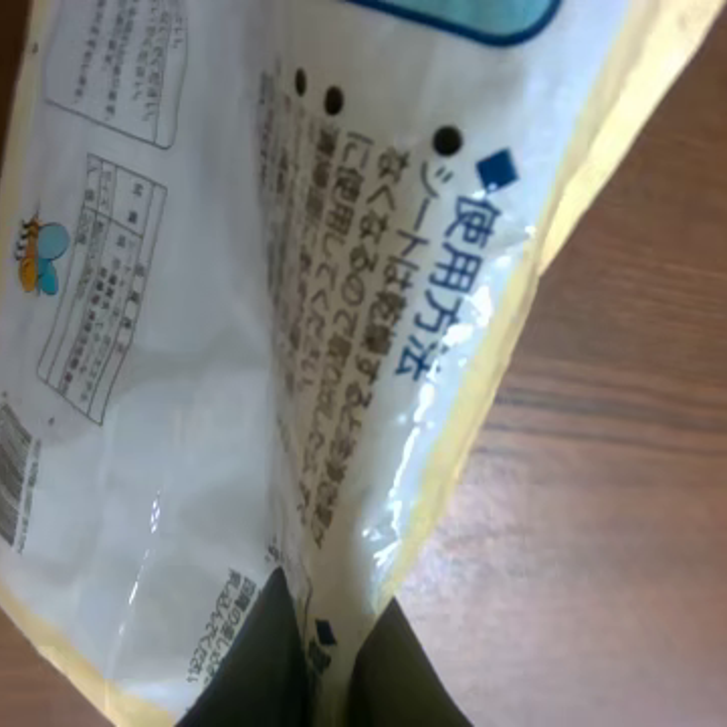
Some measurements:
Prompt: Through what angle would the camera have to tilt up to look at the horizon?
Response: 60 degrees

